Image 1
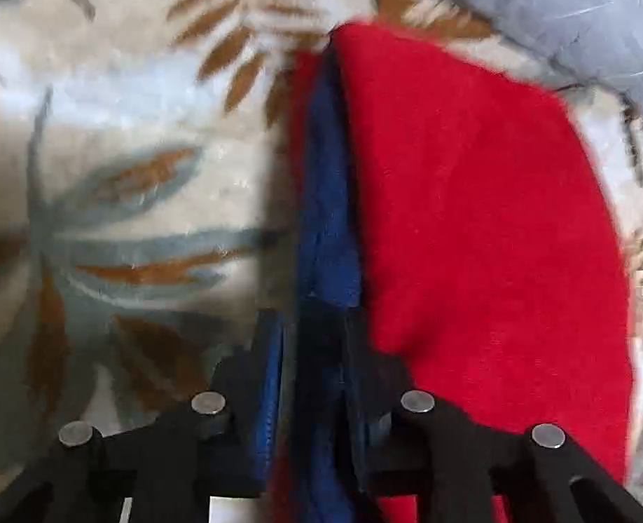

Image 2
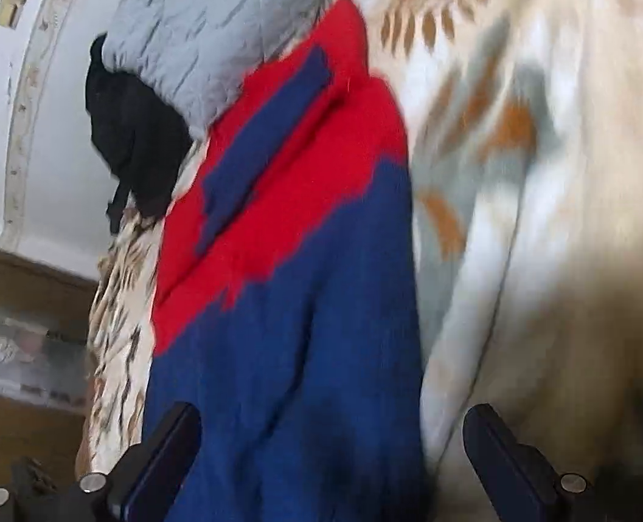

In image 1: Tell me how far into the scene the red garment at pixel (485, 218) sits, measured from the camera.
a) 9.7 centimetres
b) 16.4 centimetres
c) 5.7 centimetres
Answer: b
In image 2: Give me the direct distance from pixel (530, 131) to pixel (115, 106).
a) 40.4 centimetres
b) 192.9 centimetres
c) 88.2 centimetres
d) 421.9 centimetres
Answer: c
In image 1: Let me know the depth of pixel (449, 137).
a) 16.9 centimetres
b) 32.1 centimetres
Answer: a
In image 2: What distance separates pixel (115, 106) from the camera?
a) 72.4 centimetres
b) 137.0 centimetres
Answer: a
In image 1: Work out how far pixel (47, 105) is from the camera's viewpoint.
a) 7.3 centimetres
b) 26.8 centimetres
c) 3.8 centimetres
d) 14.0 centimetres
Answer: d
